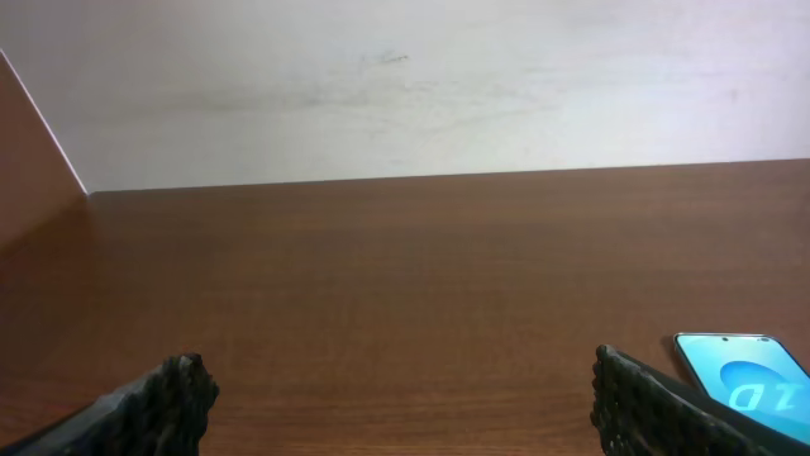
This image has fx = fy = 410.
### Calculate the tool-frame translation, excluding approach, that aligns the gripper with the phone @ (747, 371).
232 mm right / 136 mm down.

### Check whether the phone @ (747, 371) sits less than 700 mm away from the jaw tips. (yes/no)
Yes.

